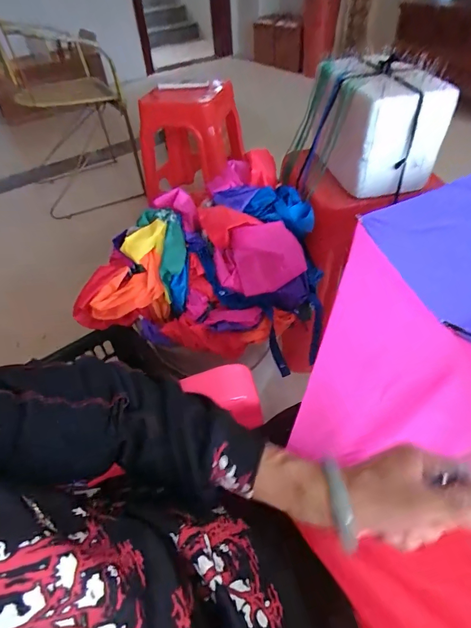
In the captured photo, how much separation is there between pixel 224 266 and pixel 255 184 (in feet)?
0.584

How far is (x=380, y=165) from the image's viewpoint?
2.175 feet

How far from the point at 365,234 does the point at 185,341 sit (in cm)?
36.5

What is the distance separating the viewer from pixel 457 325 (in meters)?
0.528

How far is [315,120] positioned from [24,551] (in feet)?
2.775

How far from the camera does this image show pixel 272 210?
0.698 m

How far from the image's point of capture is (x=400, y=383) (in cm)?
44.6

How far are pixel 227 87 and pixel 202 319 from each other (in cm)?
104.7

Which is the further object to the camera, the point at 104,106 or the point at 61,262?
the point at 61,262

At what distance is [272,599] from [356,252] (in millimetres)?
383

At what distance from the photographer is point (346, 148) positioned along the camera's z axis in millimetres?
667

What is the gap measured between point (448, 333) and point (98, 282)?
0.639 meters

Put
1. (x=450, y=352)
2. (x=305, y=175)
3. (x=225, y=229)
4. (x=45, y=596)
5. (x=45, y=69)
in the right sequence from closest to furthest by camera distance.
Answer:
(x=45, y=596), (x=450, y=352), (x=225, y=229), (x=305, y=175), (x=45, y=69)

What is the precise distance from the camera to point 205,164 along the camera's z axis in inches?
64.16

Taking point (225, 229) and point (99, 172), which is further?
point (99, 172)

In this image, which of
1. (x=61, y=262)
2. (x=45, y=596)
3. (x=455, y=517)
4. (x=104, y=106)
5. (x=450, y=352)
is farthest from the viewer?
(x=61, y=262)

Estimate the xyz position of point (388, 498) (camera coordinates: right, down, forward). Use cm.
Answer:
(11.5, 13.8, 27.2)

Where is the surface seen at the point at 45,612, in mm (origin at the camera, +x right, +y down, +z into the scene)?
(-90, 142, 173)

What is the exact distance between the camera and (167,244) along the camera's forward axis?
0.739 metres

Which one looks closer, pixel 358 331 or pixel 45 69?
pixel 358 331

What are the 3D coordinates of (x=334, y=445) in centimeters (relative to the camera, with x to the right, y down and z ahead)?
(10.2, 13.6, 37.4)

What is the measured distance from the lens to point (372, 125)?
2.041ft

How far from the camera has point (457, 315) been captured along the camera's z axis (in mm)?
529
